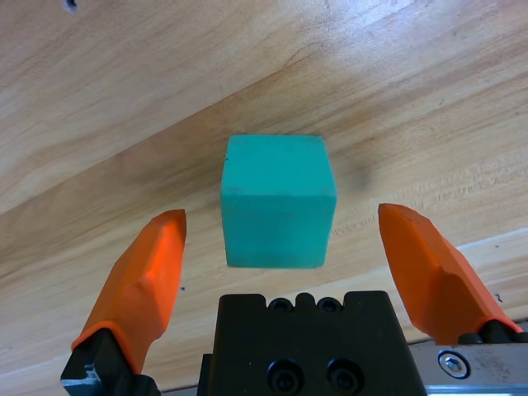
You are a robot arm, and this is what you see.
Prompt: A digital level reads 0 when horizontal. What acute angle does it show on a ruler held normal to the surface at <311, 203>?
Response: 84°.

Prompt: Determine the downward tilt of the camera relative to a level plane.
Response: 49°.

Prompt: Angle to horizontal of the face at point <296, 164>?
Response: 89°.

